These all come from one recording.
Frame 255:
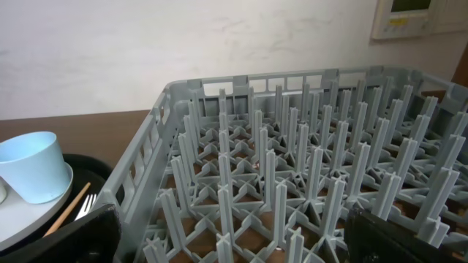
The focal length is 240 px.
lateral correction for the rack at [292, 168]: Right
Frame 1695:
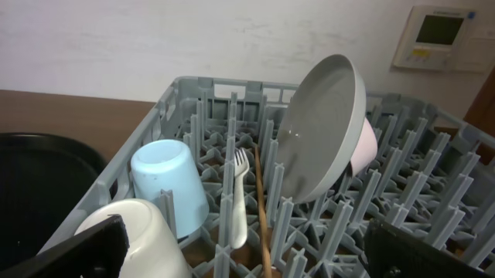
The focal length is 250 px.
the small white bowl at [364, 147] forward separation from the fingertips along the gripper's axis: 22.5cm
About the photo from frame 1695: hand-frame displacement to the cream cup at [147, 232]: 6.3cm to the left, 5.1cm down and 4.9cm forward
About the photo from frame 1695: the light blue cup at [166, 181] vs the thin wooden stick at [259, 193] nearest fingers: The light blue cup
